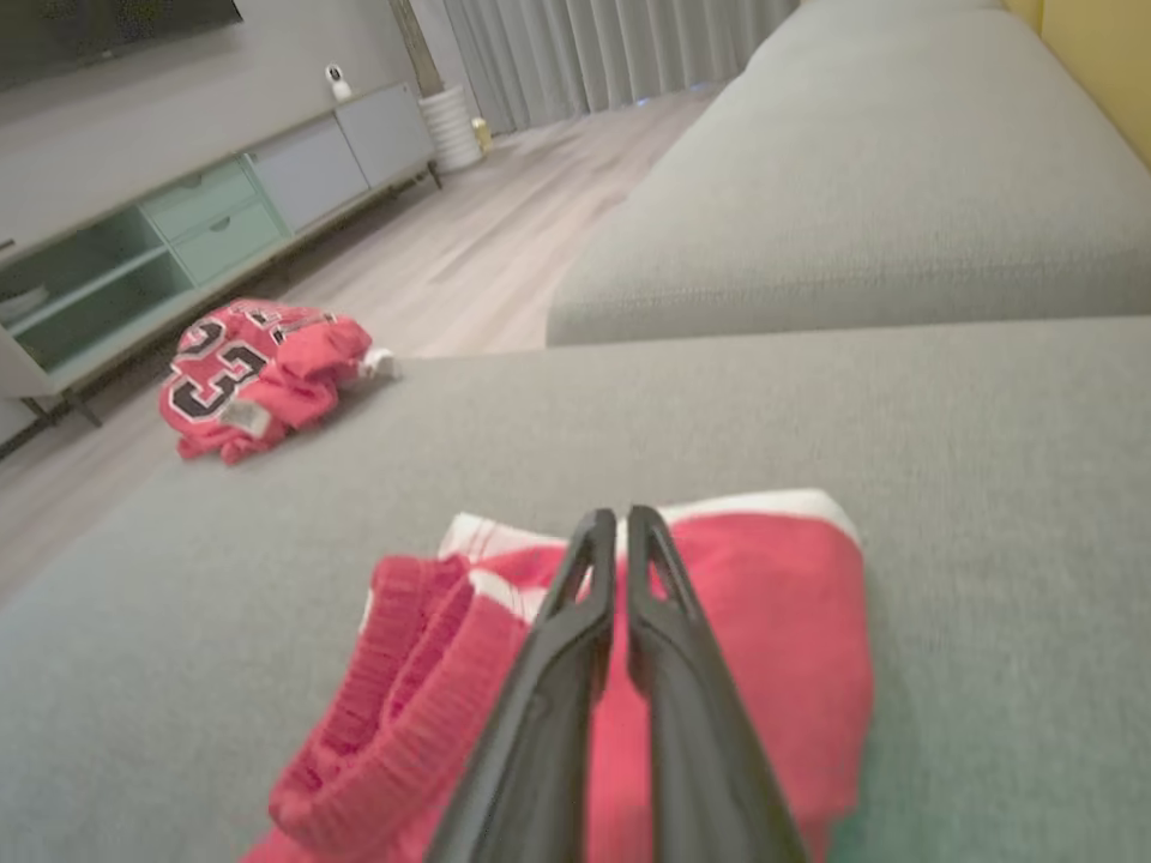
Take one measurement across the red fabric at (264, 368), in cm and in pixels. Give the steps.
Real span: about 16.6 cm
Edges: (165, 418), (355, 323)
Apparent span = sqrt((355 - 165)^2 + (418 - 323)^2) = 212 px
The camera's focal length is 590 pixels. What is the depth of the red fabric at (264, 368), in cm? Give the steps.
Depth = focal length * real span / apparent span = 590 * 16.6 / 212 = 46.2 cm
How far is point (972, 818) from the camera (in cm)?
14.6
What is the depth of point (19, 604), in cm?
38.2
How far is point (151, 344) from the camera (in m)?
2.12
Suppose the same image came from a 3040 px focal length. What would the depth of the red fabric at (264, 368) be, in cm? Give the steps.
Depth = focal length * real span / apparent span = 3040 * 16.6 / 212 = 238.0 cm
